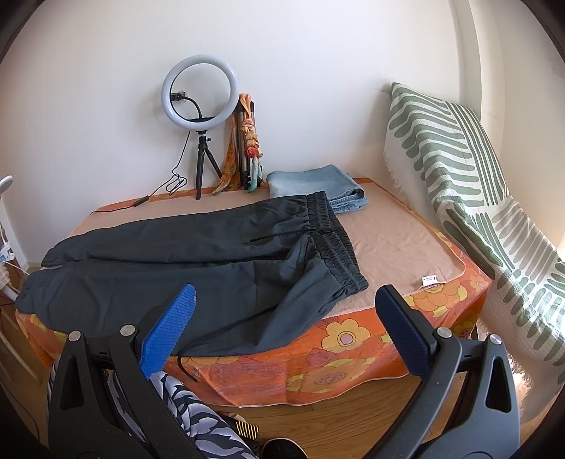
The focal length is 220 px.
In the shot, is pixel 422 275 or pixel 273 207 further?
pixel 273 207

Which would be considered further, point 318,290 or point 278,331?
point 318,290

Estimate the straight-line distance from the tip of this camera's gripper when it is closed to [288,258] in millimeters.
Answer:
230

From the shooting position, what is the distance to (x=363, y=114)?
727mm

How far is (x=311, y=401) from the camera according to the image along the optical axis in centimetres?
39.4

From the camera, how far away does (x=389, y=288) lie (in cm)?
9.3

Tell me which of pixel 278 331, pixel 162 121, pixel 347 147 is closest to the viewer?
pixel 278 331

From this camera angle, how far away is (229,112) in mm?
599

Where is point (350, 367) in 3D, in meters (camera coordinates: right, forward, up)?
(0.116, 0.303, -0.252)

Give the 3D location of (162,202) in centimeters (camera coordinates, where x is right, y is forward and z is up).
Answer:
(-41.9, 66.5, 6.8)

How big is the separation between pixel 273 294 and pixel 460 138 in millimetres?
879

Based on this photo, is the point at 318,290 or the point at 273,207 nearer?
the point at 318,290

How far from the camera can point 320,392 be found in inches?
14.18

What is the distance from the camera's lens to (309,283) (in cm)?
31.4

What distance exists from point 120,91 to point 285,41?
62.7cm

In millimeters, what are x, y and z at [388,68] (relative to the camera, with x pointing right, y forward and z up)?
(423, 636, 620)

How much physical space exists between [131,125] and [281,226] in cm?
68.4

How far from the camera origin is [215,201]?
25.61 inches

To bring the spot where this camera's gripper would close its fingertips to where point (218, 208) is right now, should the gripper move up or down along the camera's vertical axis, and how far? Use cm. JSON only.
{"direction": "up", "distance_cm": 7.9}

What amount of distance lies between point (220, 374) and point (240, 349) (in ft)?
0.24

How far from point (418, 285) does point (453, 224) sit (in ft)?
1.03

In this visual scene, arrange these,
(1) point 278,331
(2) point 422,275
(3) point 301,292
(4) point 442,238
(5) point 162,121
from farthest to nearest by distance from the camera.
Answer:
(5) point 162,121, (4) point 442,238, (2) point 422,275, (3) point 301,292, (1) point 278,331

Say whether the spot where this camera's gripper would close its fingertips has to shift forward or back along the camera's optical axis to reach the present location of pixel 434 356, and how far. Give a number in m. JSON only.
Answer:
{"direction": "back", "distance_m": 0.077}

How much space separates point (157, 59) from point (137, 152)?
0.36 m

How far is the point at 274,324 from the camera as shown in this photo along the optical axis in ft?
0.84

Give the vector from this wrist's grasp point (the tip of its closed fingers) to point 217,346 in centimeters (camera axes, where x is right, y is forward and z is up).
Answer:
(-8.5, 10.5, -12.0)

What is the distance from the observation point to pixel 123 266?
1.179ft
